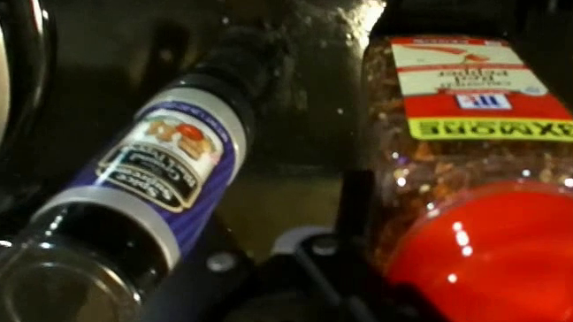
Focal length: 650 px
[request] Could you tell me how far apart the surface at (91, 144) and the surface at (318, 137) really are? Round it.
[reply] The distance from the surface at (91, 144) to the surface at (318, 137) is 10 cm.
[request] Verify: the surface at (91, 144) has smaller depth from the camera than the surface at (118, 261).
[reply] no
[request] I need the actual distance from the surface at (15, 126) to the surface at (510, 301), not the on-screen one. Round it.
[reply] The surface at (15, 126) and the surface at (510, 301) sit about 24 cm from each other.
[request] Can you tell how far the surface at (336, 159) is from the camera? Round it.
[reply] From the viewpoint of this photo, the surface at (336, 159) is 28 cm away.
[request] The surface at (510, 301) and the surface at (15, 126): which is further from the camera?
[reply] Comparing the surface at (510, 301) with the surface at (15, 126), the object at greater depth is the surface at (15, 126).
